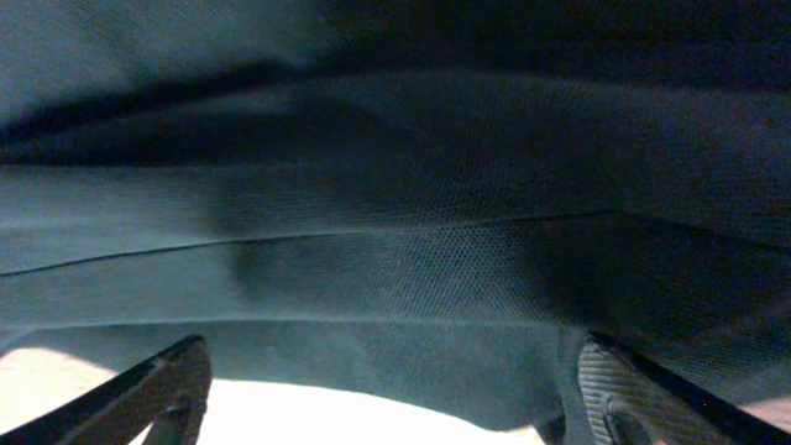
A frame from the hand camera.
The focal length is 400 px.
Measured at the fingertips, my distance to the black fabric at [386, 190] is 0.042m.
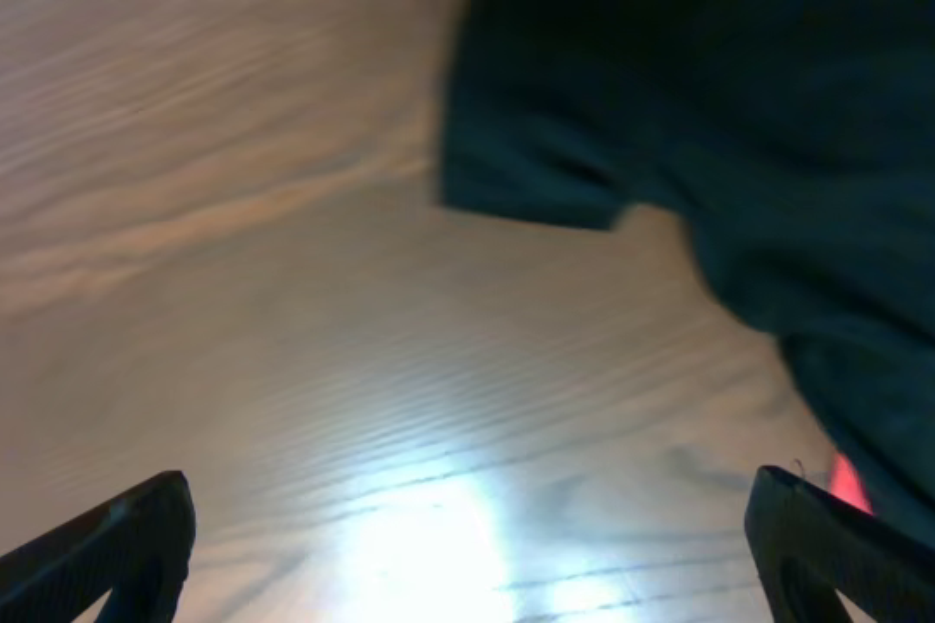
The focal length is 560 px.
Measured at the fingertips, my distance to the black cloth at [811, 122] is 0.253m.
